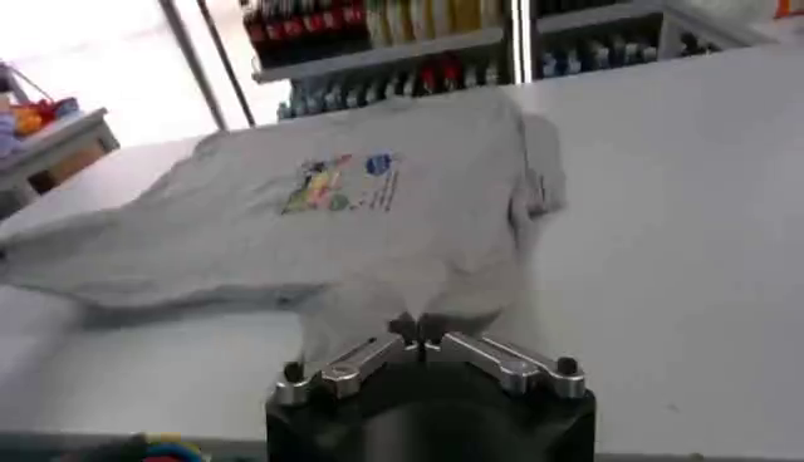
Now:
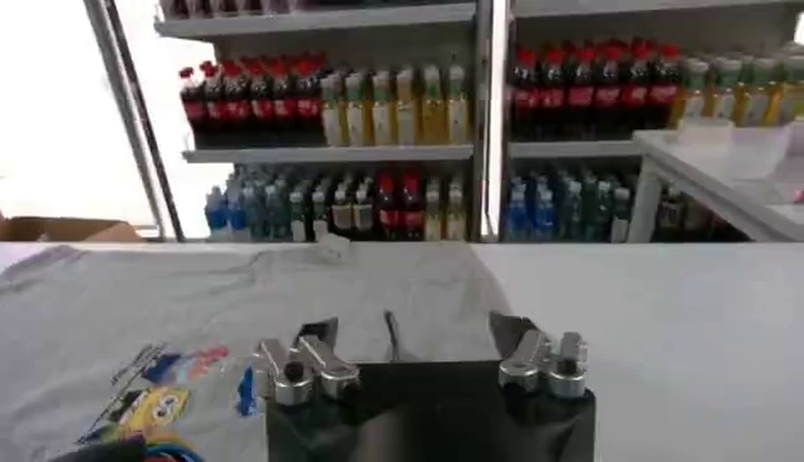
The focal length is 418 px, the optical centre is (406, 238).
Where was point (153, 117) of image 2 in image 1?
[211, 52]
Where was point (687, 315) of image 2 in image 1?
[646, 102]
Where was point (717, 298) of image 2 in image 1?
[672, 90]
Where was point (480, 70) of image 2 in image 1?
out of view
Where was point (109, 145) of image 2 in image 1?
[178, 84]
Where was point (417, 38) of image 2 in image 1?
out of view
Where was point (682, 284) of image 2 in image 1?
[649, 87]
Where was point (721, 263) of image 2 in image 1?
[685, 70]
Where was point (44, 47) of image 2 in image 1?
[108, 0]
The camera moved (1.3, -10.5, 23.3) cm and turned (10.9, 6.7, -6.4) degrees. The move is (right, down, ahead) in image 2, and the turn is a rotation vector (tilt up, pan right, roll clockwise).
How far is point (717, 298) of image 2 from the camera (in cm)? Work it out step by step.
Match in image 1: (672, 90)
Lens distortion: small
Without the rotation = (672, 90) rotated by (-10.9, -6.7, 6.4) degrees = (608, 206)
Disparity in x = 608 - 717 = -109 px
Pixels from centre = 608 - 406 = 202 px
Depth = (focal length * move right - pixels from centre * move ahead) / disparity = (418 * 1.3 - 202 * 23.3) / (-109) = (543.4 - 4706.6) / (-109) = -4163.2 / (-109) = 38.2 cm
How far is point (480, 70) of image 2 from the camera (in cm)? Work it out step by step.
Match in image 1: out of view, so can't triangulate
Depth: about 101.8 cm
